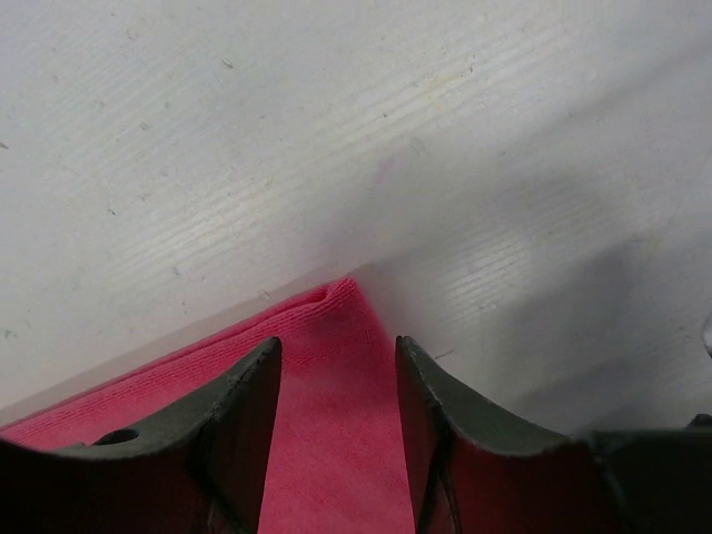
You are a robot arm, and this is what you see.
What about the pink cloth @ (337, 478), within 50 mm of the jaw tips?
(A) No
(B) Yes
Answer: (A)
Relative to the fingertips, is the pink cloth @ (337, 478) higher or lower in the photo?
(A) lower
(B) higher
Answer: (A)
